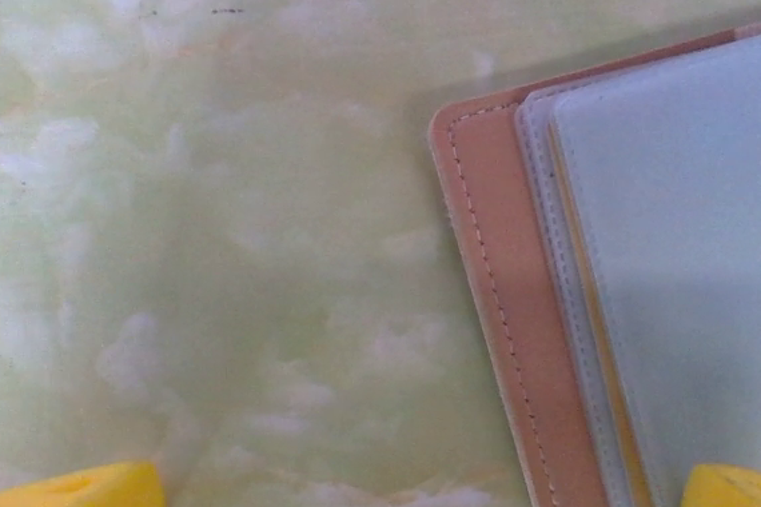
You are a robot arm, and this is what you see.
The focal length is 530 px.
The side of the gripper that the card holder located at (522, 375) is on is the right.
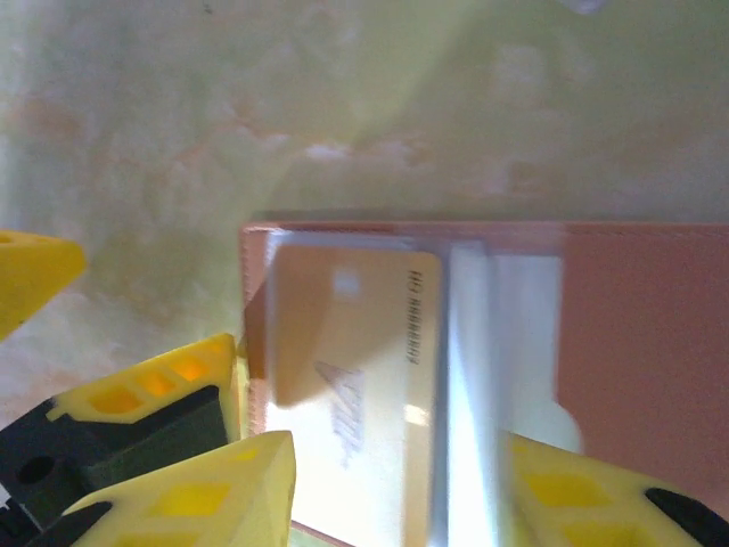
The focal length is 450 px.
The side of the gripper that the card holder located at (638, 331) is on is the right.
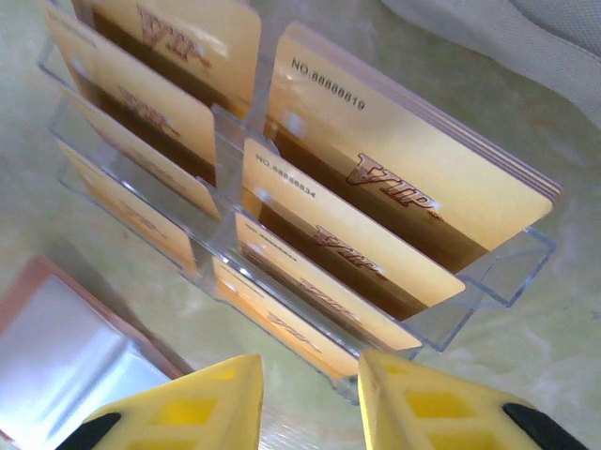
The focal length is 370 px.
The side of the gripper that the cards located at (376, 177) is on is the right.
